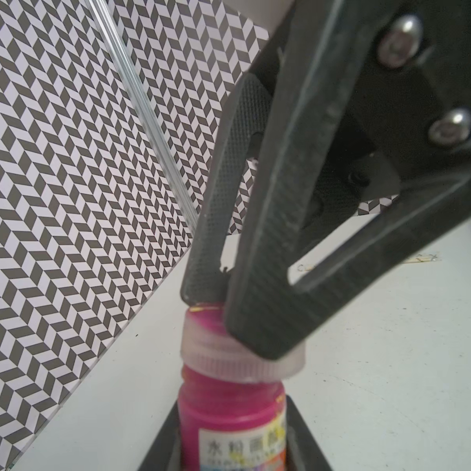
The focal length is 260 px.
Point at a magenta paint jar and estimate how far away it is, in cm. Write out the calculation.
Location: (230, 401)
Edge pixels: (181, 386), (284, 393)
Span in pixels = sqrt((284 - 181)**2 + (393 - 386)**2) = 103 px
True span ~ 2.9 cm
Depth = focal length * true span / span in pixels = 260 * 2.9 / 103 = 7.3 cm
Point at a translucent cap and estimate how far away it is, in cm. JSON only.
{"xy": [214, 355], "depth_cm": 6.5}
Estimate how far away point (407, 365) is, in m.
0.299
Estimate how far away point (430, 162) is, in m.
0.065
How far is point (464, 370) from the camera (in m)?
0.274
